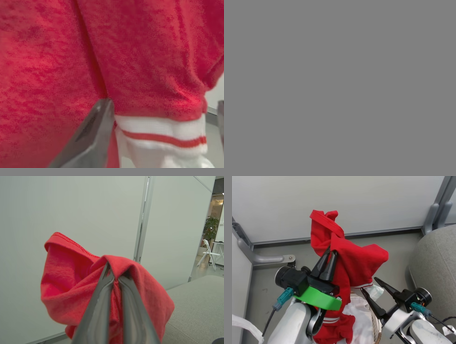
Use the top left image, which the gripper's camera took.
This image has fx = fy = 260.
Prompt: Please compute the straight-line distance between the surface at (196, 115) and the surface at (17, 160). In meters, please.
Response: 0.094 m.

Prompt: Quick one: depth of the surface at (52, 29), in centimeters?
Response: 11.8 cm.

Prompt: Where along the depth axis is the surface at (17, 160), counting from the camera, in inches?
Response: 5.6 in.

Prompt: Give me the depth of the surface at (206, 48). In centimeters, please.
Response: 10.1 cm.

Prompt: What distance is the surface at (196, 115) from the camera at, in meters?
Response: 0.111 m.

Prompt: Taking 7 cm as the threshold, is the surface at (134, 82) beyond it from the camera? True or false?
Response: True.

